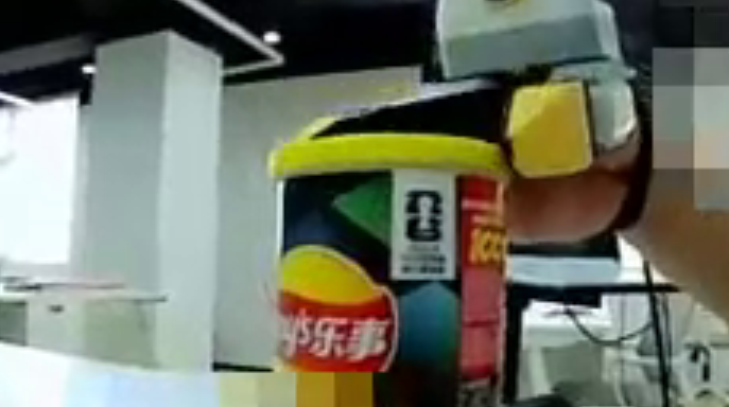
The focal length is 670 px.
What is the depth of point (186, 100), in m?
4.577
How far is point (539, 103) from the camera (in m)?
0.184
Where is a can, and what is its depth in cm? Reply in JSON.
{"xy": [393, 211], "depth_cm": 16.1}
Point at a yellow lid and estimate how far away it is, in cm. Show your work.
Position in the image: (380, 147)
Opposite edges: (271, 156), (501, 152)
Size in pixels = sqrt((501 - 271)^2 + (156 - 152)^2) = 230 px
Real size ≈ 6.1 cm
Depth = focal length * real size / size in pixels = 670 * 6.1 / 230 = 17.8 cm
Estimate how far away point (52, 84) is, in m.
5.571
